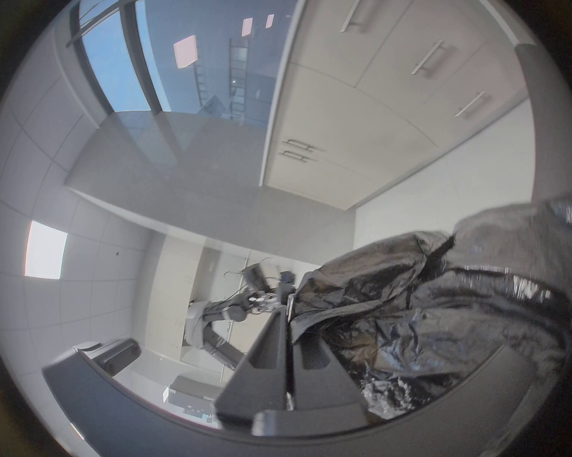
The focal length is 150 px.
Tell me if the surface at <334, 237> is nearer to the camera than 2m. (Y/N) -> Y
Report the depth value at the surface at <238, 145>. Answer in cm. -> 108.2cm
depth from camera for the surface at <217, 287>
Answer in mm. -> 2395mm
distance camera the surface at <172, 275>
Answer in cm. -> 209.5cm
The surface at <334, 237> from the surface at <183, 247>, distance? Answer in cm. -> 236.8cm
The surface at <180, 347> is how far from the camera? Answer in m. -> 1.807m
